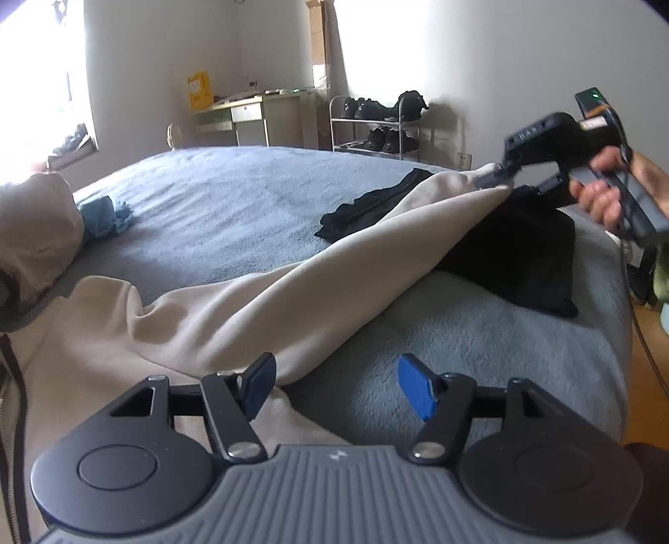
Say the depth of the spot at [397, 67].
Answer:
133.3 cm
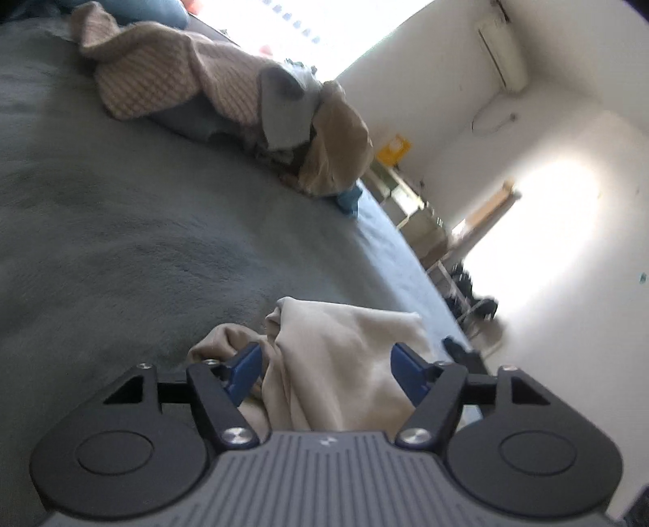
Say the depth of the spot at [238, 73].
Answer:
37.5 cm
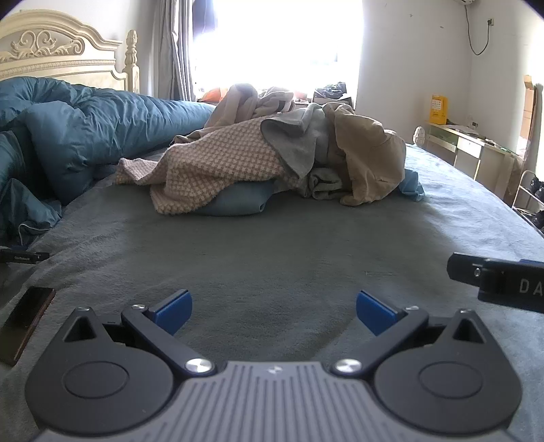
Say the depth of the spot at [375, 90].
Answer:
190.9 cm
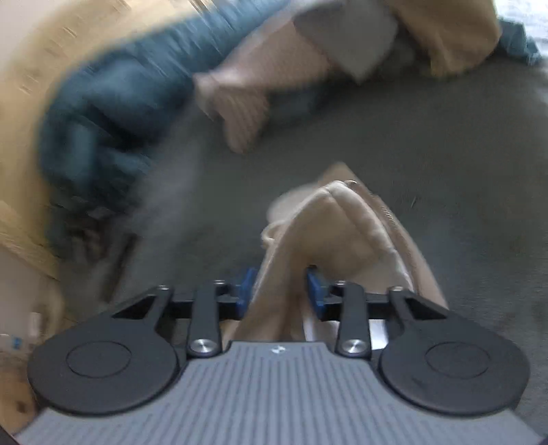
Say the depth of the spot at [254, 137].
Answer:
46.1 cm
